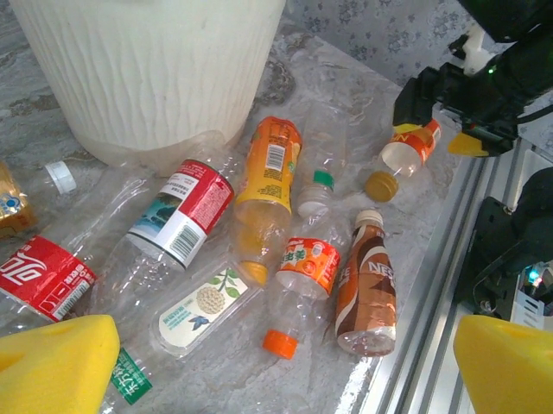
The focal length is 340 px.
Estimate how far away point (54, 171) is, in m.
0.32
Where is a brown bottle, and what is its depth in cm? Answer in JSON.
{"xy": [365, 310], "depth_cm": 31.3}
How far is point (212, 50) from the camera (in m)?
0.26
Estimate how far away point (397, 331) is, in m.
0.37
